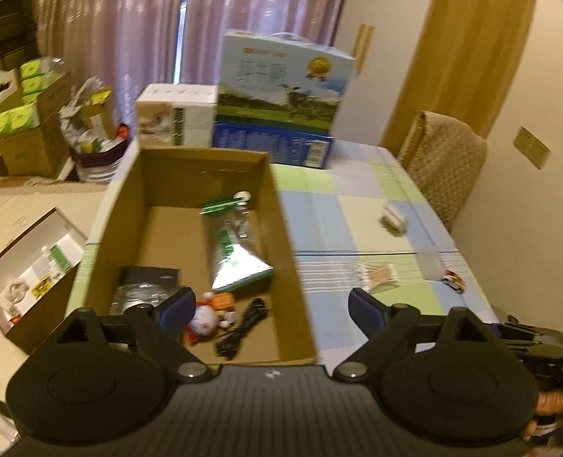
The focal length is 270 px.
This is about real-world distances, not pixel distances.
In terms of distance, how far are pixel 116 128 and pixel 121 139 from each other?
64 millimetres

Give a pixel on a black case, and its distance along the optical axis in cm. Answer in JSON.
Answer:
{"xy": [147, 276], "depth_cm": 32.0}

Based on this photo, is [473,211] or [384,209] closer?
[384,209]

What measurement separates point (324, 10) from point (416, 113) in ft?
2.87

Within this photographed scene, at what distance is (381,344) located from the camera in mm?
71

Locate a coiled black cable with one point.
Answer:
(242,330)

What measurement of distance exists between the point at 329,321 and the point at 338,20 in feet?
4.98

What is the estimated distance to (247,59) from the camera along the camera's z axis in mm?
467

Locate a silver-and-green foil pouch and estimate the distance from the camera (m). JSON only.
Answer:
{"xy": [233, 249], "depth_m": 0.388}

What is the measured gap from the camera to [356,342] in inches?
14.73

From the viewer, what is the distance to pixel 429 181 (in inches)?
36.04

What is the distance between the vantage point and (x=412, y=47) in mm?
654

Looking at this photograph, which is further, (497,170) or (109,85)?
(109,85)

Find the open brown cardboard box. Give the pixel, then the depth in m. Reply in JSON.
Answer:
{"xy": [288, 249], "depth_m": 0.319}

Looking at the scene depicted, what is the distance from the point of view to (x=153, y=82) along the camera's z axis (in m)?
1.33

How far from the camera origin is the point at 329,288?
43.9cm

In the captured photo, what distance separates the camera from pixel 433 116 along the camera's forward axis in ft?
2.49

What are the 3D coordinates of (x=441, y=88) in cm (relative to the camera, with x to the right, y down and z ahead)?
(55.1, -47.3, 72.5)

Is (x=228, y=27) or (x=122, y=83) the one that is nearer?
(x=228, y=27)

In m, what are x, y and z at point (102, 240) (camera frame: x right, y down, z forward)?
(-0.194, 0.014, 0.251)

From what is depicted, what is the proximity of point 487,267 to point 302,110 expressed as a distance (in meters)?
0.97
